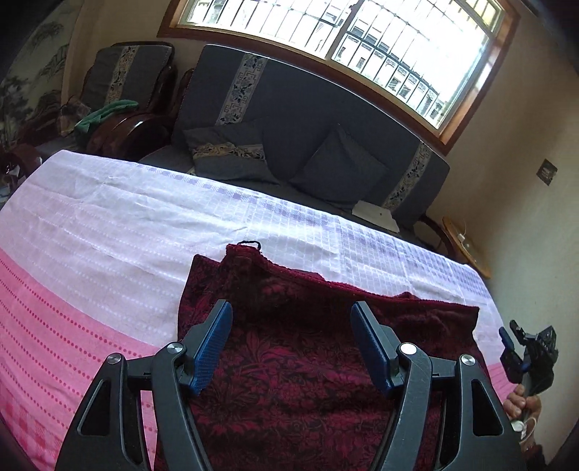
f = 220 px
From the camera's point of view, which is nearer: the spot at (x=140, y=330) or the spot at (x=384, y=196)?
1. the spot at (x=140, y=330)
2. the spot at (x=384, y=196)
=> 1. the spot at (x=140, y=330)
Tell me how far into the scene the sofa at (x=308, y=120) sits, measured from the camera.
1. 0.939 metres
2. 0.576 metres
=> 1. 0.939 metres
Which is nearer to us in this shot, the spot at (x=389, y=193) or the pink-and-white cloth at (x=108, y=261)?
1. the spot at (x=389, y=193)
2. the pink-and-white cloth at (x=108, y=261)
=> 2. the pink-and-white cloth at (x=108, y=261)
What's the distance from my viewpoint to the spot at (x=262, y=98)?
1. 0.875 metres
2. 0.409 metres
=> 1. 0.875 metres
Checking: how far is the spot at (x=303, y=179) from my camera right now?
1. 1.036 metres
2. 2.081 metres
3. 0.516 metres
4. 4.180 metres
=> 1. 1.036 metres
distance from camera to the spot at (x=381, y=221)?
1. 1.145 metres
2. 0.669 metres
=> 1. 1.145 metres
how about the spot at (x=444, y=141), is it farther than 2 metres from the camera
1. No
2. Yes
=> 1. No
